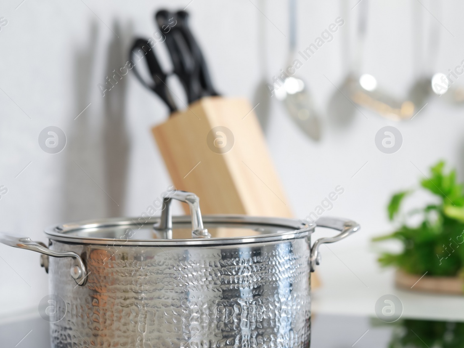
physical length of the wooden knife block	23.6 centimetres
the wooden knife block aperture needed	10.4 centimetres
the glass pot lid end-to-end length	20.7 centimetres
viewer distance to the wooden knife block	111.1 centimetres
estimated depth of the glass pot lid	83.7 centimetres
